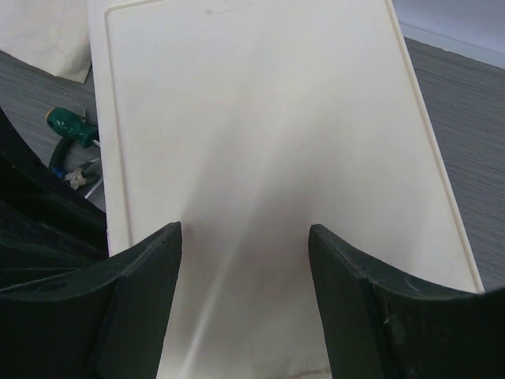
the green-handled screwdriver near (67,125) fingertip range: 34.3 cm.
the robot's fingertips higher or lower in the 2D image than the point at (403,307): Higher.
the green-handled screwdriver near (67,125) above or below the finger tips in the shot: Above.
